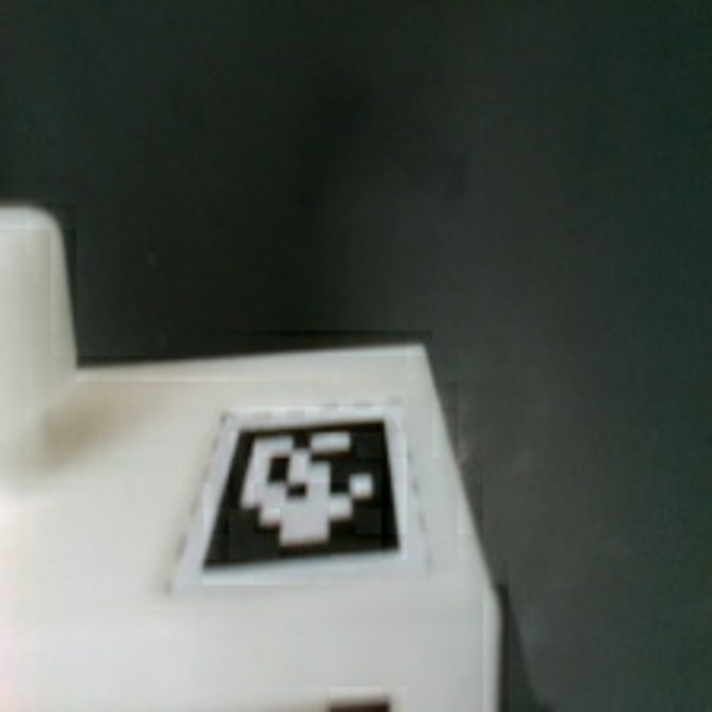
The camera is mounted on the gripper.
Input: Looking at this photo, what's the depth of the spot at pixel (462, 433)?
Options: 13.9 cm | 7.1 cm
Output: 13.9 cm
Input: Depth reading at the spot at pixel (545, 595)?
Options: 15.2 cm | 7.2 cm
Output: 15.2 cm
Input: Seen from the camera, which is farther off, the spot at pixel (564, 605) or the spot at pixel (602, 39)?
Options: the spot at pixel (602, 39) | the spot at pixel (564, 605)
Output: the spot at pixel (564, 605)
